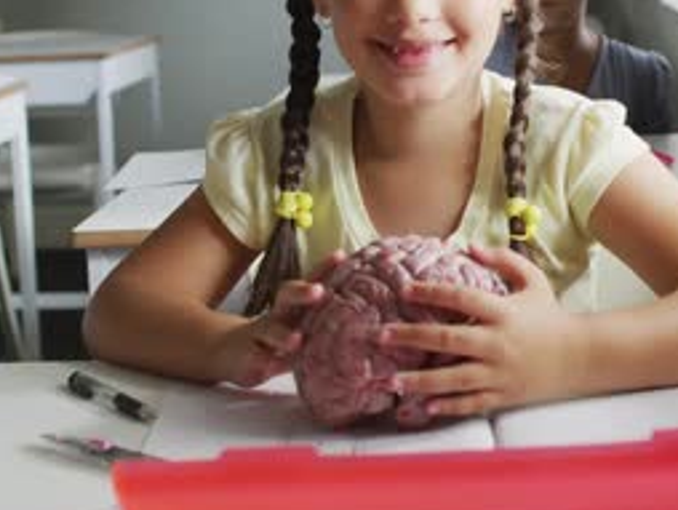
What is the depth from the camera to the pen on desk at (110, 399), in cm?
125.6
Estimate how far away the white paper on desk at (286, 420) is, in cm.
114.6
